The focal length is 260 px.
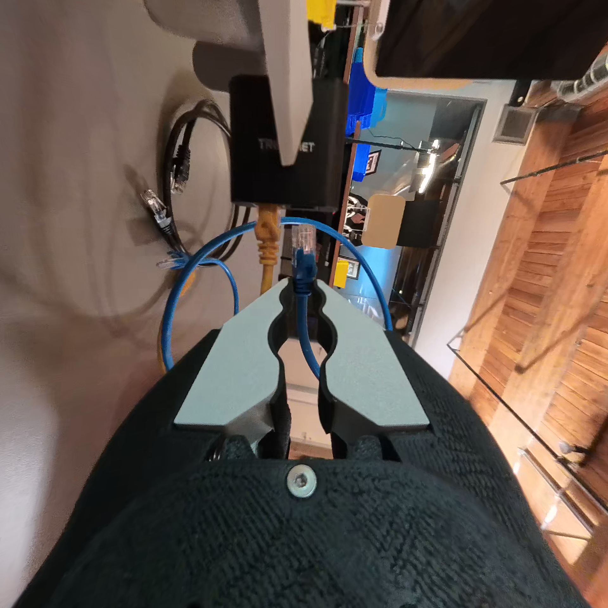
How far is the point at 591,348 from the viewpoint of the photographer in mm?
2476

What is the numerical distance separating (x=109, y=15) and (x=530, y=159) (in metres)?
4.637

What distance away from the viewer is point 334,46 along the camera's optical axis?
1521 mm

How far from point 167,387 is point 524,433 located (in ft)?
13.581

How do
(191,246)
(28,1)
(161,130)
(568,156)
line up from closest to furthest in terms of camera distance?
(28,1) → (161,130) → (191,246) → (568,156)

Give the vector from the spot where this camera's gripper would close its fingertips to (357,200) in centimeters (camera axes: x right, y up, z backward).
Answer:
(42.4, 81.1, -187.3)

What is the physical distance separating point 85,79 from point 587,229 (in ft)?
11.629

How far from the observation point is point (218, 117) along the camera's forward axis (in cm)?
28.7

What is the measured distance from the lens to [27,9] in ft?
0.378

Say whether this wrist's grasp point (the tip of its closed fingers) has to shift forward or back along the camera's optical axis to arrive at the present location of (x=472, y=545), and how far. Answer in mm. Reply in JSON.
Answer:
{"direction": "back", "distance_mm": 111}

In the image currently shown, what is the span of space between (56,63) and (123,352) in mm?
181

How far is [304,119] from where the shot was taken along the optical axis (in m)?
0.106

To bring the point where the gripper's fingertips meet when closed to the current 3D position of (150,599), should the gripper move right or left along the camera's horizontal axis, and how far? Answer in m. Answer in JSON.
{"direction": "left", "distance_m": 0.022}

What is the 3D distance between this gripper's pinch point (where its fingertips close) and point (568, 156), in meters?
4.667

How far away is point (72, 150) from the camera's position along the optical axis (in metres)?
0.144

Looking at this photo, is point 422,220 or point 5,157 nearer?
point 5,157

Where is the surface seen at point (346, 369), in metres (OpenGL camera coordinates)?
(0.013, -0.020, -0.079)

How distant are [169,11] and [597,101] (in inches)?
188.03

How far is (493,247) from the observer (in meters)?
3.644

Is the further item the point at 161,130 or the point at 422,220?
the point at 422,220

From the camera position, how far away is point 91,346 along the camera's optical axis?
177 millimetres

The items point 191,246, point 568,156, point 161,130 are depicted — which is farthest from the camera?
point 568,156

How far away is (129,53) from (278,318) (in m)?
0.212

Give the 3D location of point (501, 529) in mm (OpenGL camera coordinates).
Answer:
(35, -40, -45)

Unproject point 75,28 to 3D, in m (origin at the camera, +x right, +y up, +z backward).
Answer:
(-0.121, 0.146, -0.135)

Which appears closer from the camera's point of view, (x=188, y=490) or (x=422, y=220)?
(x=188, y=490)

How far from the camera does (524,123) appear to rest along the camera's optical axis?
3188 millimetres
